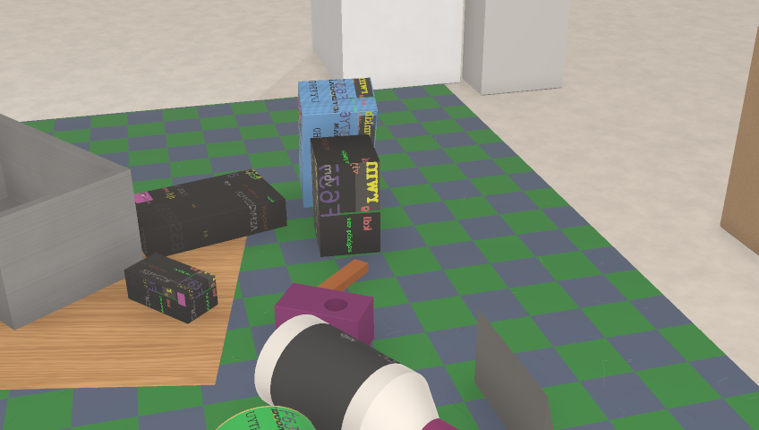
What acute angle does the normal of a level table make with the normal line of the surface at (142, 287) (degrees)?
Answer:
90
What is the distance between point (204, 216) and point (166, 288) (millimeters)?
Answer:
113
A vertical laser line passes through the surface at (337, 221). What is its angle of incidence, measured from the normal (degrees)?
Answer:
90
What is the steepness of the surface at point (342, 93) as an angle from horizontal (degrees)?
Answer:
23
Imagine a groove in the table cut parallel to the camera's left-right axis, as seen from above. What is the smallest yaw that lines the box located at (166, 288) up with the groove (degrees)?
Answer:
34
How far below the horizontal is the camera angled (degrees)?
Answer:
27
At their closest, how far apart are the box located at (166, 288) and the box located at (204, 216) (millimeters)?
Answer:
36
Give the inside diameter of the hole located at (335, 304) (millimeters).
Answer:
16
